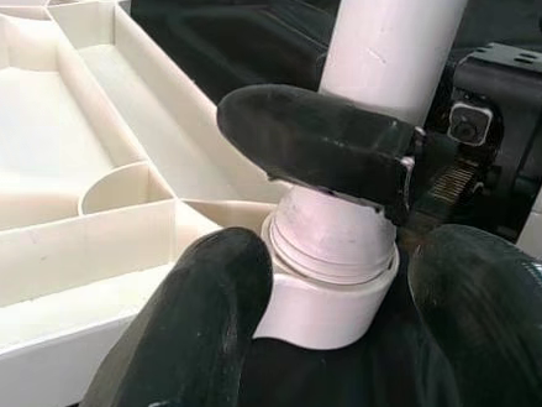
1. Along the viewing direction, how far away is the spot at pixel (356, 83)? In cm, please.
14.3 cm
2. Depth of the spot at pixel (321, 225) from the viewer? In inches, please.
6.4 in
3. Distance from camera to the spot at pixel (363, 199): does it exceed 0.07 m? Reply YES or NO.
YES
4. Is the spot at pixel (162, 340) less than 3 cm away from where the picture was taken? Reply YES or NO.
NO
